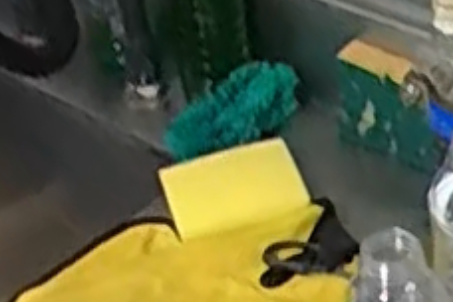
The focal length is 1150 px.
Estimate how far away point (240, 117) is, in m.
0.89
